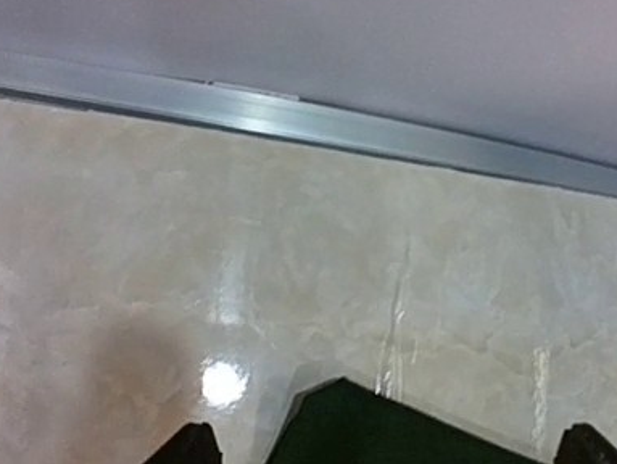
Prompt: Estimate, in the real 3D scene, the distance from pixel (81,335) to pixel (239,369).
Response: Roughly 65 mm in a straight line.

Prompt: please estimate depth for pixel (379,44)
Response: Approximately 216 mm.

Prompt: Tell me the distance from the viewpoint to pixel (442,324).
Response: That's 243 mm.

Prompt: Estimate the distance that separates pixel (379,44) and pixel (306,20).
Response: Around 32 mm, point to point.

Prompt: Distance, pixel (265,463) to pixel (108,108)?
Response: I'd say 166 mm.

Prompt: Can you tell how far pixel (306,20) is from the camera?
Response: 206 mm.

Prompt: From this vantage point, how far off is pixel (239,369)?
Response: Pixel (239,369) sits about 219 mm away.

